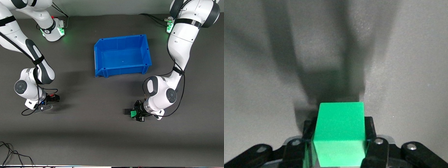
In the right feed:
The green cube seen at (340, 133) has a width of 3.5 cm.
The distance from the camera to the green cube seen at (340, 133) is 12.9 cm.
